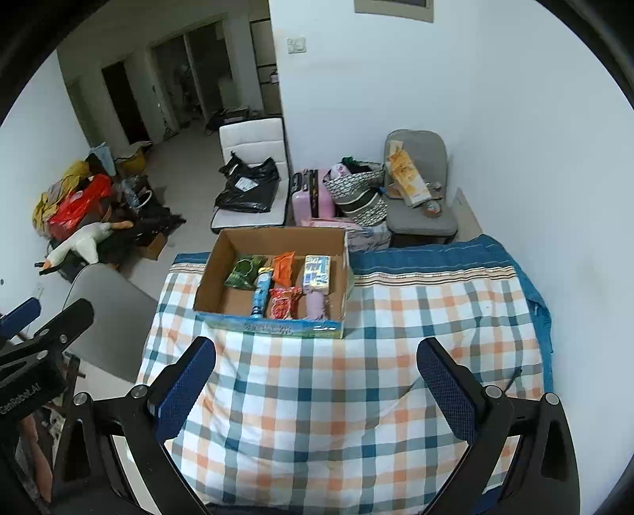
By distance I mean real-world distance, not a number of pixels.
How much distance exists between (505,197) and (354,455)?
3.234 feet

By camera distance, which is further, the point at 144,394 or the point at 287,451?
the point at 287,451

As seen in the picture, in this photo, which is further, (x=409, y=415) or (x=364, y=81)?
(x=364, y=81)

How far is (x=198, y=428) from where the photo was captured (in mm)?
410

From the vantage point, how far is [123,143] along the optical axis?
2598mm

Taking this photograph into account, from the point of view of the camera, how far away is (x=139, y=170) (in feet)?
9.260

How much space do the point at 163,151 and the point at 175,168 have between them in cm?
100.7

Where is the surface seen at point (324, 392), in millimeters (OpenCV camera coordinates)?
(24, 257, 465)

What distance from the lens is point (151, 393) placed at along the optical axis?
0.064m

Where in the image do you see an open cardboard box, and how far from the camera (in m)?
(214, 273), 0.588 m

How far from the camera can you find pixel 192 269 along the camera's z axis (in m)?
0.683

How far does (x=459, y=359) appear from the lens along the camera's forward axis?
1.547 ft

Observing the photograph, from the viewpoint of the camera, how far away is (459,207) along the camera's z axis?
1126mm

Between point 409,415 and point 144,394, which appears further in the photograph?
point 409,415

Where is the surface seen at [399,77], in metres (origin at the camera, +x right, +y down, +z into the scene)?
(0.434, -0.961, 0.897)

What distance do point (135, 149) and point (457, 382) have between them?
4238 millimetres

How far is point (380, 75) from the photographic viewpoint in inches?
35.89

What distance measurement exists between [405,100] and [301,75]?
0.551 m
